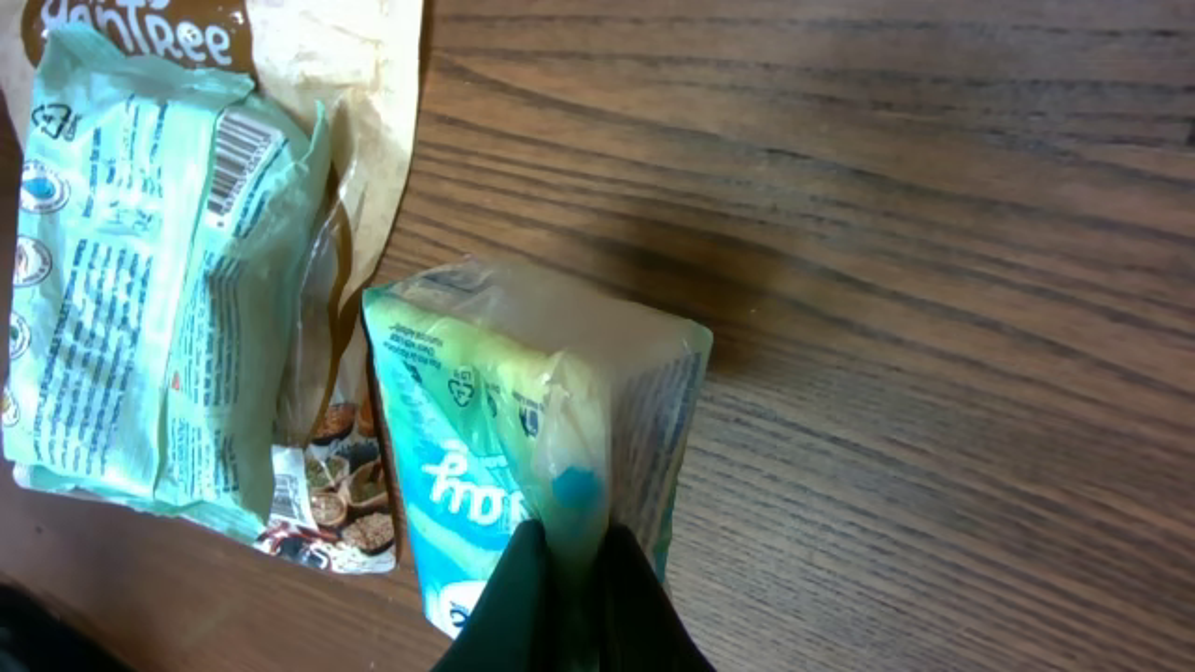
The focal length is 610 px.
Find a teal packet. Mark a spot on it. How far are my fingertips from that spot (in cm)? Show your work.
Where the fingertips would meet: at (590, 555), depth: about 9.5 cm
Teal packet: at (176, 170), depth: about 15.3 cm
Forward = object depth - fingertip depth = 15.3 - 9.5 = 5.8 cm
Right of the fingertips: about -10.6 cm
Down from the fingertips: about -7.6 cm
Distance = sqrt(forward^2 + right^2 + down^2) = sqrt(5.8^2 + (-10.6)^2 + (-7.6)^2) = 14.3 cm
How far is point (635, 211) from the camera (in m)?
0.15
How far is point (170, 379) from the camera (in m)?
0.16
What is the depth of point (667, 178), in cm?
14.6
